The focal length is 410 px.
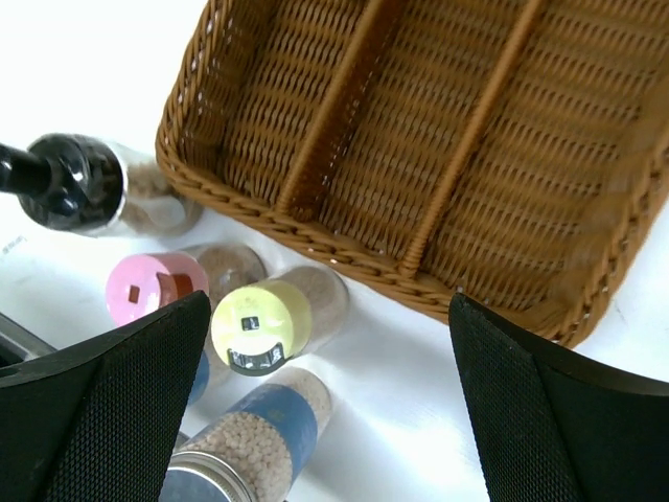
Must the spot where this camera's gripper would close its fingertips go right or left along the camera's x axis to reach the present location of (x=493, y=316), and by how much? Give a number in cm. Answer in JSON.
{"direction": "right", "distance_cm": 4.8}

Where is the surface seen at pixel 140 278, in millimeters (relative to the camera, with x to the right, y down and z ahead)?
(-112, 17, 224)

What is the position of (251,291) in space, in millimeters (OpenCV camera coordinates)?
(-47, 22, 211)

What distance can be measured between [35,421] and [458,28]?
0.31 metres

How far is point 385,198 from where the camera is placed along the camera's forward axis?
0.29 m

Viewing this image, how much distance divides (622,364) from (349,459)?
20.3cm

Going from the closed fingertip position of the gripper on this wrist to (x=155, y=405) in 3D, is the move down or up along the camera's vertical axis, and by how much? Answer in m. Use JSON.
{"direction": "down", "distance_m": 0.022}

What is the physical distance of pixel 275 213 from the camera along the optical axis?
257mm

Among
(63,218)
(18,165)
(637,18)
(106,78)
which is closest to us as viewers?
(18,165)

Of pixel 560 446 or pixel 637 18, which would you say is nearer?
pixel 560 446

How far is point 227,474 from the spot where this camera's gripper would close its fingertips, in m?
0.10

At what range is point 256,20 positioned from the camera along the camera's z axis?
0.967 feet

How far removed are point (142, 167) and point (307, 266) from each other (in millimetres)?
128

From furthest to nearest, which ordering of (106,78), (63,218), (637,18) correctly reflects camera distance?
(106,78), (637,18), (63,218)

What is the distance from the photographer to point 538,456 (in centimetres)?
7.8

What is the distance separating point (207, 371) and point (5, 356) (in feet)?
0.75

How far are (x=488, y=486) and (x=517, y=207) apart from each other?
0.678ft

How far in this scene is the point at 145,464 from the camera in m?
0.10

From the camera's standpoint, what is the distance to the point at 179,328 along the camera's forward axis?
12.3 centimetres

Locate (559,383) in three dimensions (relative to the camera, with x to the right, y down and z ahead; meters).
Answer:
(0.038, 0.024, 0.072)

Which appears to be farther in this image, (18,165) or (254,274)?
(254,274)

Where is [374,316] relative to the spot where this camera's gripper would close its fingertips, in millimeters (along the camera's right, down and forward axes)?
(29, 31, 155)

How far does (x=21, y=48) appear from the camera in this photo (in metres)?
0.37

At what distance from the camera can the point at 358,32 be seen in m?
0.24

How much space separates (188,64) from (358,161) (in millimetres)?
131

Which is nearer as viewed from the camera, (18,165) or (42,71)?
(18,165)

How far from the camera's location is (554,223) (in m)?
0.27
